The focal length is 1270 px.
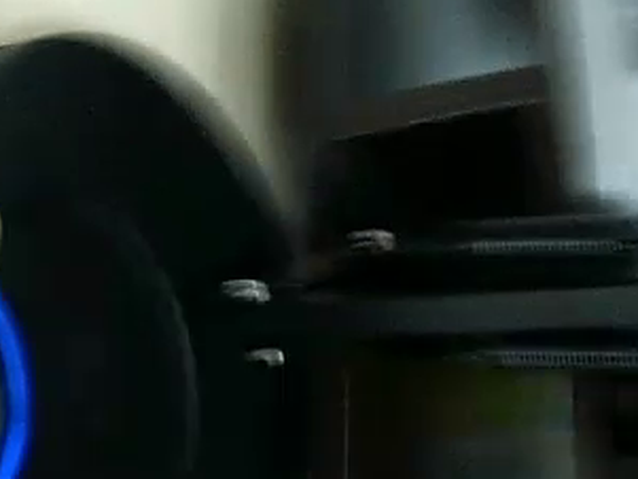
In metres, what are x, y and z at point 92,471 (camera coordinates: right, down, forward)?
(-0.055, 0.056, 0.302)

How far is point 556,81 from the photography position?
1.106ft

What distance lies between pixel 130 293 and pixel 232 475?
0.061 meters

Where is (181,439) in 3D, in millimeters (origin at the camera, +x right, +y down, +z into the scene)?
(-37, 54, 337)

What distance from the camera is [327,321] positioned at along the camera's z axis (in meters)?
0.328

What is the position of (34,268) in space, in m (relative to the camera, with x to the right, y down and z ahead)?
(-0.068, 0.006, 0.298)

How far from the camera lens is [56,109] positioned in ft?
1.015

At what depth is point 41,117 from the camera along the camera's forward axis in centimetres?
30.5

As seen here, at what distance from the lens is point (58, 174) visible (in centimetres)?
31.1

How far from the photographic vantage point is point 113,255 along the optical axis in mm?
326

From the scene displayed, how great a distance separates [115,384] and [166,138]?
69 millimetres

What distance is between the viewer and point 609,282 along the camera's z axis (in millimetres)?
288

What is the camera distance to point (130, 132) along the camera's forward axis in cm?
33.0

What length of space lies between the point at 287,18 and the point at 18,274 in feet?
0.647

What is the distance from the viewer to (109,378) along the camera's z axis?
31.5cm
